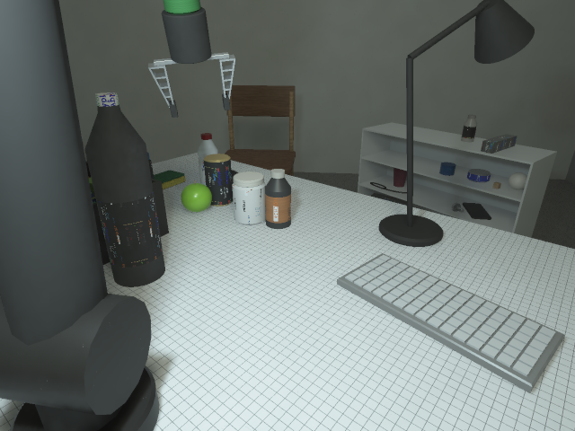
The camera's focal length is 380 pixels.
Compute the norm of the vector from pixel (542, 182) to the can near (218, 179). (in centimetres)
124.1 cm
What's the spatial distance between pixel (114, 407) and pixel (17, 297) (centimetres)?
13.3 cm
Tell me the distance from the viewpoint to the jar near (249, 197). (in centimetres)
83.1 cm
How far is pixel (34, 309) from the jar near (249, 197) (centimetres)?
55.1 cm
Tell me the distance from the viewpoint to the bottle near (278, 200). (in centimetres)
81.9 cm
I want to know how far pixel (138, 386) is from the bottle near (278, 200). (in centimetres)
48.1 cm
